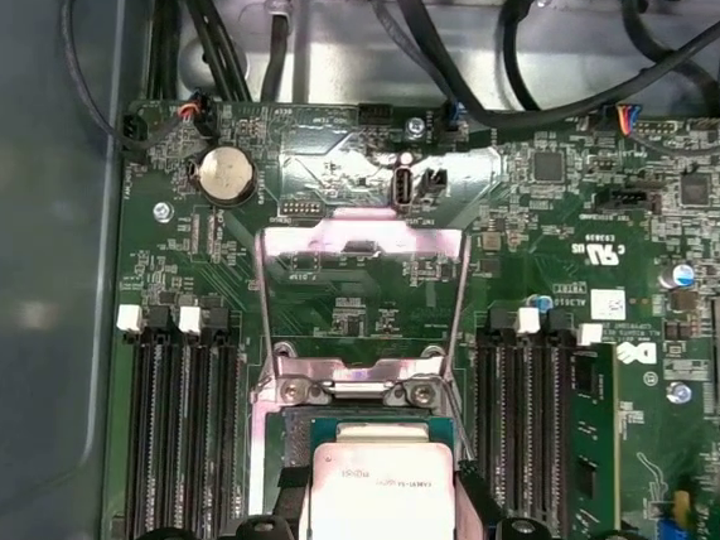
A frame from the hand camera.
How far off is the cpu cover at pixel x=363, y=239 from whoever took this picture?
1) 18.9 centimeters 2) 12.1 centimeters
1) 18.9 centimeters

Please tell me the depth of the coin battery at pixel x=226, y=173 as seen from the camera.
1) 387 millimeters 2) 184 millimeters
2) 184 millimeters

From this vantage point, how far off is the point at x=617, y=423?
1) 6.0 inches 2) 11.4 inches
1) 6.0 inches

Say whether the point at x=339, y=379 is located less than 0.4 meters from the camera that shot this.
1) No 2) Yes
2) Yes

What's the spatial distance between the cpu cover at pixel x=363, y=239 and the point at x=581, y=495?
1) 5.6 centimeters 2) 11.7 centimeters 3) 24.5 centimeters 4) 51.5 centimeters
2) 11.7 centimeters

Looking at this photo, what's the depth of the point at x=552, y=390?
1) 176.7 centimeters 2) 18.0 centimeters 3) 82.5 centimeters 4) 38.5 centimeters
2) 18.0 centimeters

